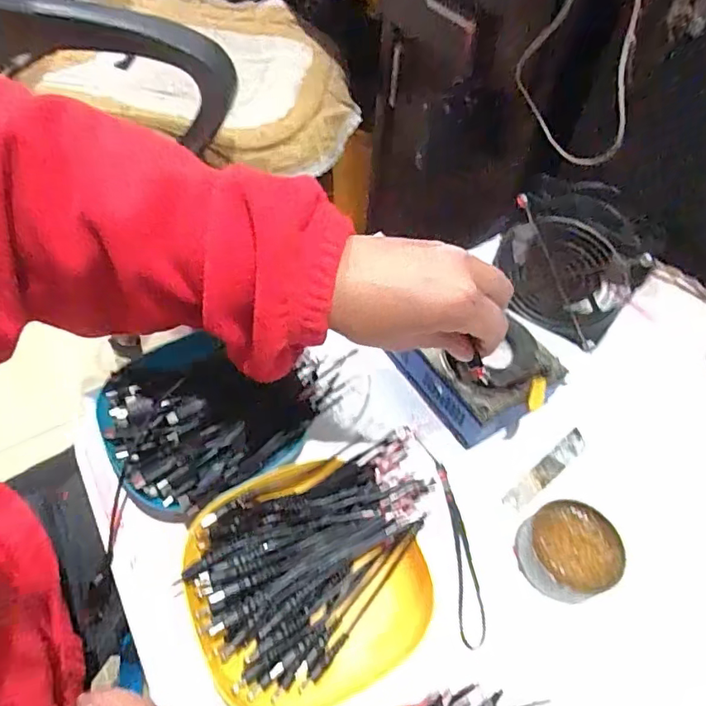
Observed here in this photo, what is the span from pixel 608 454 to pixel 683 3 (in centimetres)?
40.1

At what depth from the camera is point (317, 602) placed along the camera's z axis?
323 mm

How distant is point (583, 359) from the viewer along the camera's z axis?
0.48 m

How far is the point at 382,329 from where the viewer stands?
292 mm

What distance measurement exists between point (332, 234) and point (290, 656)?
23.8 cm

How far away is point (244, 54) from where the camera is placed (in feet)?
2.89

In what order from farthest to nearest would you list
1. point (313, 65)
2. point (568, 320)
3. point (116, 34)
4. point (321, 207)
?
point (313, 65), point (116, 34), point (568, 320), point (321, 207)

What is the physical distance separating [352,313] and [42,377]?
2.000ft

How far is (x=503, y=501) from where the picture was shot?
395 millimetres

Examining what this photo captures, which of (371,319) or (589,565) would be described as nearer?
(371,319)

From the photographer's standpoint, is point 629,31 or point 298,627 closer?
point 298,627

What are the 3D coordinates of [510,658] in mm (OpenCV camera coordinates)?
(98, 190, 333)

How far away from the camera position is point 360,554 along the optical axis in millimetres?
336

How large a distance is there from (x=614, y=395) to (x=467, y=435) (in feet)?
0.49

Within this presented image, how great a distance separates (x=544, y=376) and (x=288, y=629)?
0.836 feet

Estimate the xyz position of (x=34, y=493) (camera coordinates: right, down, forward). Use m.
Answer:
(-0.284, 0.125, 0.476)

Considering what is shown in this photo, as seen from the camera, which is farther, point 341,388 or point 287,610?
point 341,388

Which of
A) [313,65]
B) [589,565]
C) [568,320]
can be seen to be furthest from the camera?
[313,65]

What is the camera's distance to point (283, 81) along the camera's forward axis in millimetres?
834

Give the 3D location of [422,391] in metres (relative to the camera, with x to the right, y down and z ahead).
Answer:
(0.057, 0.031, 0.435)

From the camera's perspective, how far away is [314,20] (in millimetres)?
1010

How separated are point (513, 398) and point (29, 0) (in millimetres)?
623

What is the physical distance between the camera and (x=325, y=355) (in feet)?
1.37
